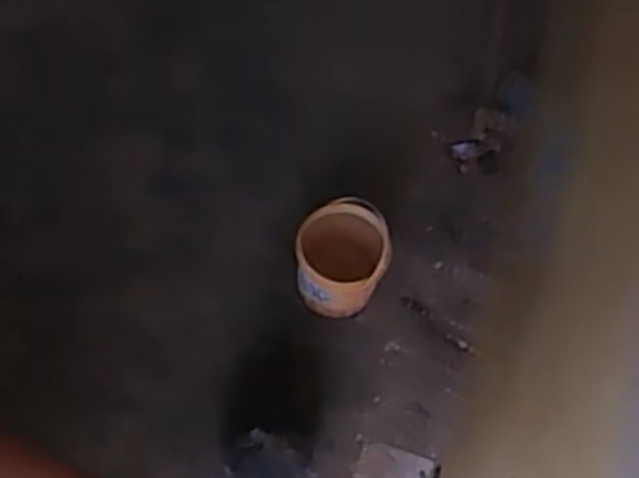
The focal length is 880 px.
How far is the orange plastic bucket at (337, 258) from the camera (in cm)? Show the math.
Endpoints: (343, 197), (343, 318)
Real size ≈ 21.5 cm
Apparent size = 318 - 197 = 121 px
Depth = focal length * real size / apparent size = 880 * 21.5 / 121 = 156.4 cm
